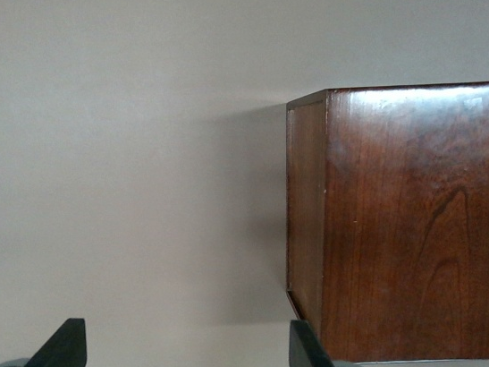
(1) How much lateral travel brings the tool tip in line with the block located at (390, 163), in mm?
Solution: Right 216 mm
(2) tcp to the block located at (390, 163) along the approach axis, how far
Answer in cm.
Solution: 23.7 cm
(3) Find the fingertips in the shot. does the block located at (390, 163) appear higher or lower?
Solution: Higher
